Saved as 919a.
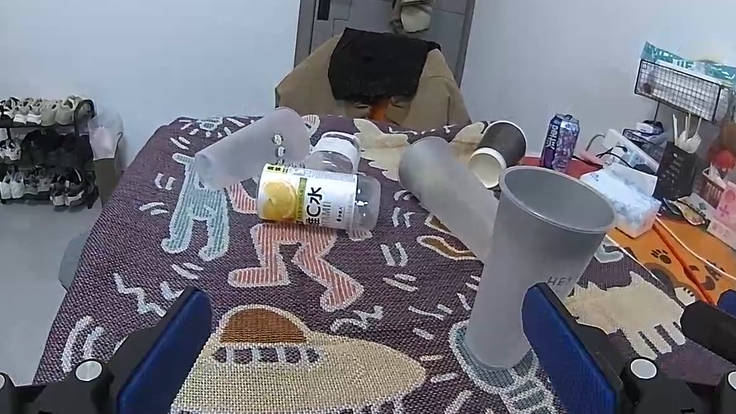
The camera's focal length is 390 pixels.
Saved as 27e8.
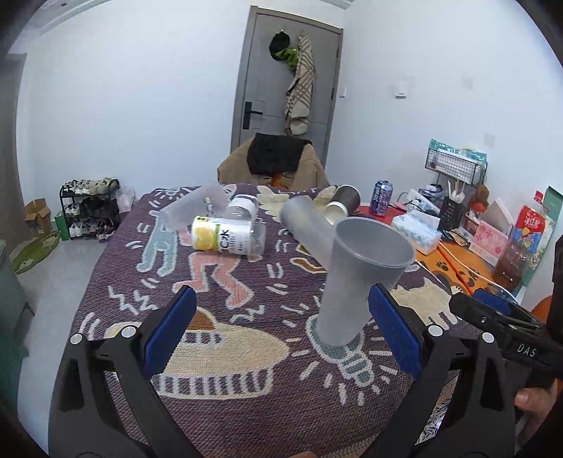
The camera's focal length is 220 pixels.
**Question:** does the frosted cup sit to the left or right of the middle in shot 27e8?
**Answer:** Right.

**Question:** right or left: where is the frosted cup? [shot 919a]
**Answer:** Right.

